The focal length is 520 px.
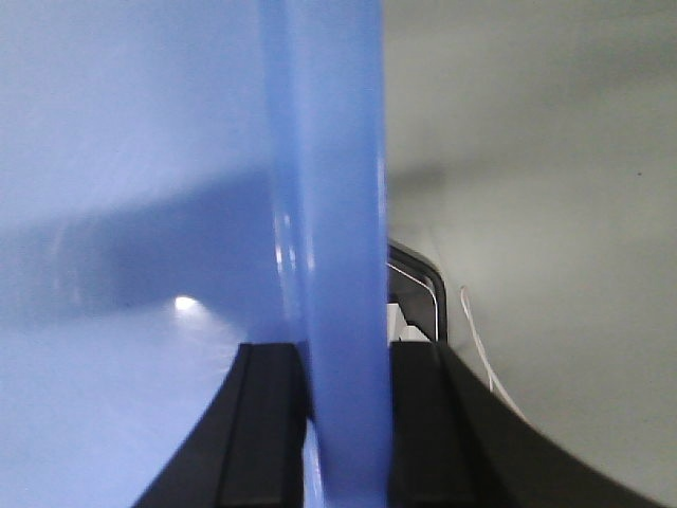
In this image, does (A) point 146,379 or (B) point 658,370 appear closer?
(A) point 146,379

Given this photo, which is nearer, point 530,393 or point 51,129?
point 51,129

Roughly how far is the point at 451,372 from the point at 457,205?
877mm

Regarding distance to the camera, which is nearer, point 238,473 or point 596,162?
point 238,473

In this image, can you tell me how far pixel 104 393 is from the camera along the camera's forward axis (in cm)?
15.4

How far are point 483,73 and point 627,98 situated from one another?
0.281 metres

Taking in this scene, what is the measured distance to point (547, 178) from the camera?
0.939 meters

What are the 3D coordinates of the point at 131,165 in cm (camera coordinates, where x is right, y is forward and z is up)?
(-5.3, 13.7, 1.9)

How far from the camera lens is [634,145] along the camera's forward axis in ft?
3.188

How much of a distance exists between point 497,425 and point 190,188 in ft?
0.309

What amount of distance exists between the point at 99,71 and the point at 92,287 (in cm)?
5.8

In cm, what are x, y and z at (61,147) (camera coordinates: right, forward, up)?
(-7.1, 13.7, 2.3)

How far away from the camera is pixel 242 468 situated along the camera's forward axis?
7.7 centimetres

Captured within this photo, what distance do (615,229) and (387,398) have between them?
39.96 inches

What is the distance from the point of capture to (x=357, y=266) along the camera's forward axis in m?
0.092

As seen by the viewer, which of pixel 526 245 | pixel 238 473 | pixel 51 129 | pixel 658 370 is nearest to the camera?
pixel 238 473

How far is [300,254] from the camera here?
0.325 feet

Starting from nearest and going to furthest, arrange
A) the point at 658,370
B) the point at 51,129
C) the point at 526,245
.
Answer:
the point at 51,129 → the point at 526,245 → the point at 658,370

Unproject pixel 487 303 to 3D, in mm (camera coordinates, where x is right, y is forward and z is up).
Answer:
(266, 934, -118)

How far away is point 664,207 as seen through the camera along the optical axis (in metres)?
1.077

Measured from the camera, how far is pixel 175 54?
0.131m

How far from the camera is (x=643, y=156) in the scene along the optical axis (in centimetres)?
101.7

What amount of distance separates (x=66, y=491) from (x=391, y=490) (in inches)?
4.76
